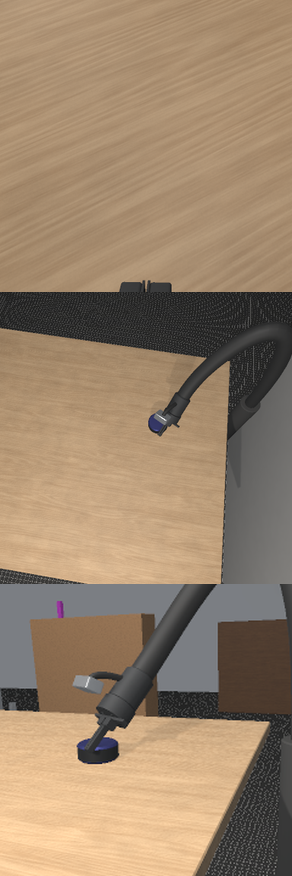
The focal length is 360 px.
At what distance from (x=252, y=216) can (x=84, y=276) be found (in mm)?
72

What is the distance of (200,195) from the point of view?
0.155 metres

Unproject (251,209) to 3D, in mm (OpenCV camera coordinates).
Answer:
(44, 27, 150)

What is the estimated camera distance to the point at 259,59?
0.190m

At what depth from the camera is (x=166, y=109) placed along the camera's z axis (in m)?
0.180

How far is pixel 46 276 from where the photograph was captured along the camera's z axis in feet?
0.478

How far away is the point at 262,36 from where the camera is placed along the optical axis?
0.650 feet

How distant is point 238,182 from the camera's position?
0.157 m

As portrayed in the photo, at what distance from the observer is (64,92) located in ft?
0.627

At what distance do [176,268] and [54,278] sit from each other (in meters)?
0.048

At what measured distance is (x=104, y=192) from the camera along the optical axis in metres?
0.161

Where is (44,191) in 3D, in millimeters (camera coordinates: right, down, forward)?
(-44, 20, 164)

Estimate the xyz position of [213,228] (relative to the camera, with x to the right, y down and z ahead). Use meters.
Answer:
(0.028, 0.034, 0.148)

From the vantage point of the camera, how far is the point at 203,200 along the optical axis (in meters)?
0.154
